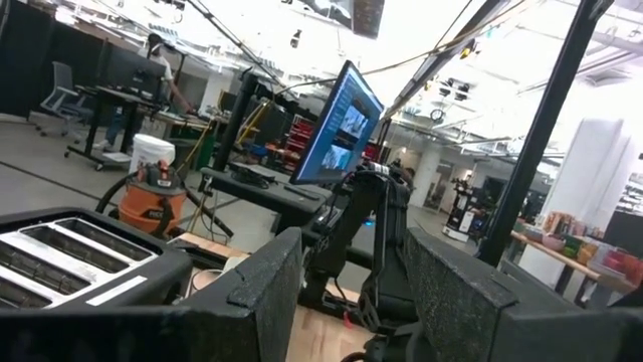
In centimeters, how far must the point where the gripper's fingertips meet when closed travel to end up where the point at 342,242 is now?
61.7

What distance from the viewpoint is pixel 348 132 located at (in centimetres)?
122.1

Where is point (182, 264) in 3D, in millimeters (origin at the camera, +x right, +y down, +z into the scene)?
(-188, 107, 429)

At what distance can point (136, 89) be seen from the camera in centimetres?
406.2

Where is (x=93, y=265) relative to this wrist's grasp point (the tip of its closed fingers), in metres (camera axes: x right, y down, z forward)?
(-0.279, 0.076, 0.267)

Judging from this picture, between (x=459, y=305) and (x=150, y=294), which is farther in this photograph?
(x=150, y=294)

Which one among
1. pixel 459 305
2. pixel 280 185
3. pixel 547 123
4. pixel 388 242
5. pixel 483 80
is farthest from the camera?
pixel 483 80

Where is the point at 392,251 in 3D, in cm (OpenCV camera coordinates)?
(9.8, 9.8, 47.3)

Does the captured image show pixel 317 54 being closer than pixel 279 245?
No

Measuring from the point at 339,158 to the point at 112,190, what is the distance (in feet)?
7.775

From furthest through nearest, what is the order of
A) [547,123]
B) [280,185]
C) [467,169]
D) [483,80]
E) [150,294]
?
[467,169] → [483,80] → [280,185] → [547,123] → [150,294]

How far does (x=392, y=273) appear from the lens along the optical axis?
0.450m

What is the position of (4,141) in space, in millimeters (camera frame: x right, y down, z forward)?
(-3574, -479, 3606)

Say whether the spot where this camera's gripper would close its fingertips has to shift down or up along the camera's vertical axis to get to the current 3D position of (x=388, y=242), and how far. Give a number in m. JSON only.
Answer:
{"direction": "down", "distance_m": 0.067}

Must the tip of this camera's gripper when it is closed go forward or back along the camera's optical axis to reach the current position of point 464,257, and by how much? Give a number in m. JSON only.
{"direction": "back", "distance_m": 0.028}

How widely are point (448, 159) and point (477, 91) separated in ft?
3.554

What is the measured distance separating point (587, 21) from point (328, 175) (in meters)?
0.862

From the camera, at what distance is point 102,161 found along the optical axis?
12.435 ft

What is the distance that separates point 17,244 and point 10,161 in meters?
3.893

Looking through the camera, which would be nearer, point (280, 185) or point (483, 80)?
point (280, 185)

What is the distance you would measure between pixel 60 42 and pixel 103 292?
5.625 m

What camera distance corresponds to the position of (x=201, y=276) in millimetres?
736

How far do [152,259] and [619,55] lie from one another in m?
3.324

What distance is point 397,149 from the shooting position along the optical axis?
5.104 m

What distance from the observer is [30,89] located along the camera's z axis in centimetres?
426.0

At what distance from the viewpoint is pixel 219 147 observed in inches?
48.97

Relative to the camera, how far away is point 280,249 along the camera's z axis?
0.086 m
